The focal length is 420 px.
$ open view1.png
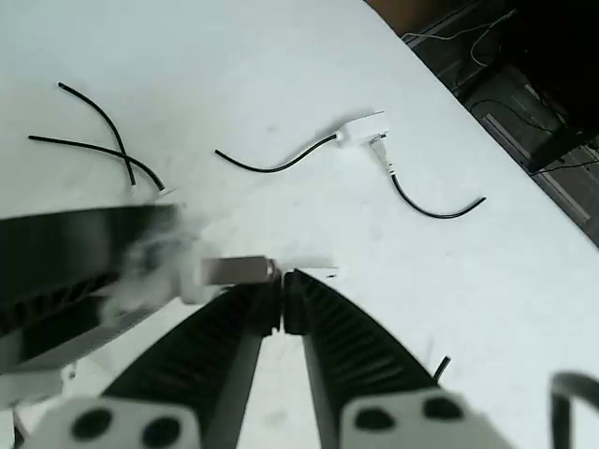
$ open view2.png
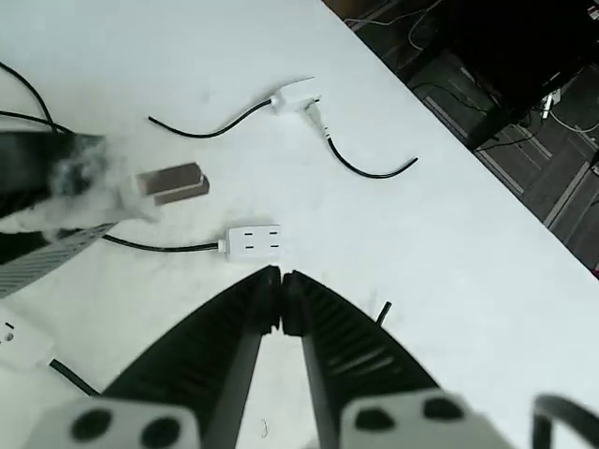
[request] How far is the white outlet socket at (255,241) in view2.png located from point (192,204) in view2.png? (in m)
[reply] 0.068
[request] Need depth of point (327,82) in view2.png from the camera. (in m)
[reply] 0.493
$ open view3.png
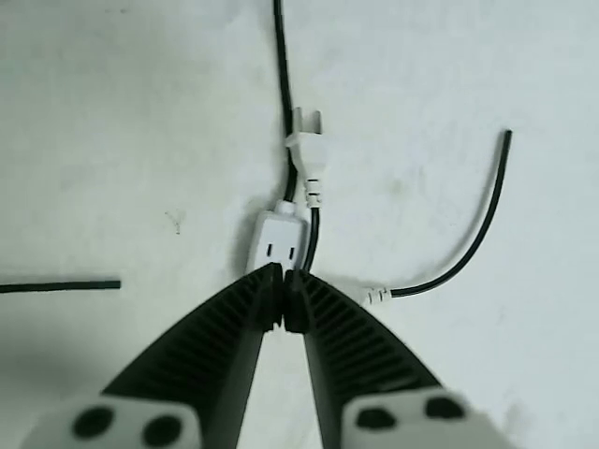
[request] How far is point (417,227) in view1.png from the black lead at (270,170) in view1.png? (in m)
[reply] 0.160
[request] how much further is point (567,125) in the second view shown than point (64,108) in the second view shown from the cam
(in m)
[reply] 1.351
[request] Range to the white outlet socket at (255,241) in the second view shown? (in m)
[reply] 0.391
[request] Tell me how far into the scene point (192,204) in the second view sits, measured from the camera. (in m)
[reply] 0.396
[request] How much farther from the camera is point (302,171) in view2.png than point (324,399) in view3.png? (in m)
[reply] 0.354
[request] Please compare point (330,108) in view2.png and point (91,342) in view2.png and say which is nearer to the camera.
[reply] point (91,342) in view2.png
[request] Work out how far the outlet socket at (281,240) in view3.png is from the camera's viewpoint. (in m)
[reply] 0.235
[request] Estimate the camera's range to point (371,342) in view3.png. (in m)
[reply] 0.096
